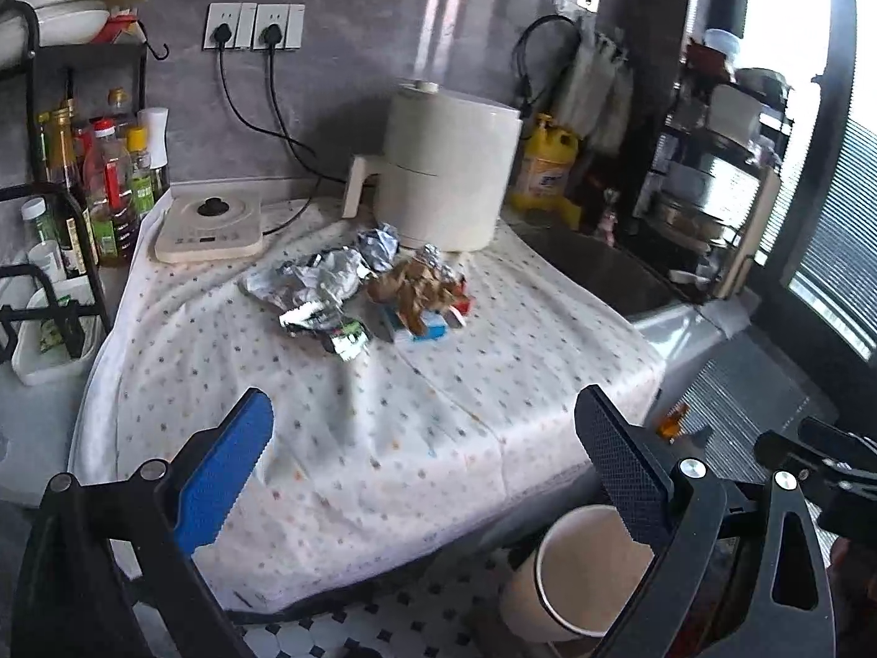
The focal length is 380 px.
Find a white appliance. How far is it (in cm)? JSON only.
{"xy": [444, 167], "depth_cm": 55.6}
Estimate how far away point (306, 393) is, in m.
0.35
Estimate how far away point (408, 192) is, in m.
0.58
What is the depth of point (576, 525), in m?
0.52
